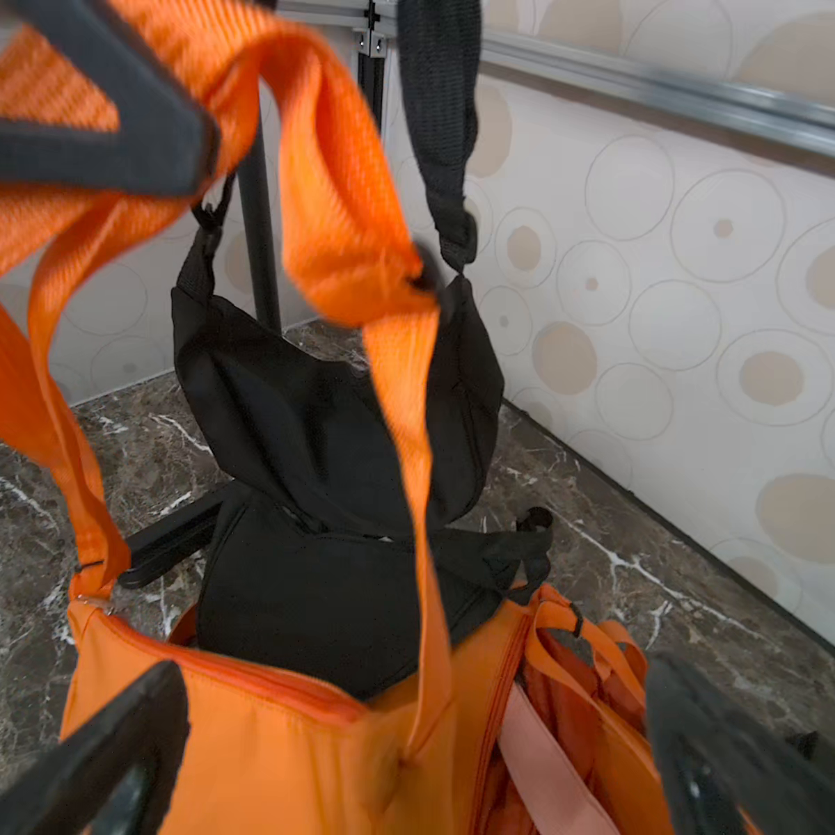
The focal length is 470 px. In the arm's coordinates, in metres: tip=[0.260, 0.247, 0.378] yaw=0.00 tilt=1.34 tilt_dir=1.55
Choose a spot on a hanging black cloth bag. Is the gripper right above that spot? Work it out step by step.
Hanging black cloth bag: at (314, 433)
Where the gripper would land: below the image
Error right in the image ≈ -0.063 m
Error up in the image ≈ 0.217 m
Image right, in the arm's axes = (cos(yaw), sin(yaw)) = (cos(0.00), sin(0.00)) = (1.000, 0.000)
Image up, in the arm's axes = (-sin(yaw), cos(yaw)) = (0.000, 1.000)
Move = error right × image right + error up × image up = -0.063 × (1.000, 0.000) + 0.217 × (0.000, 1.000) = (-0.063, 0.217) m
Target = tip + move = (0.260, 0.247) + (-0.063, 0.217) = (0.197, 0.464) m
Distance to move = √((-0.063)² + 0.217²) = 0.226 m
Lined up (within 0.02 m)? 0.226 ≥ 0.02, so no
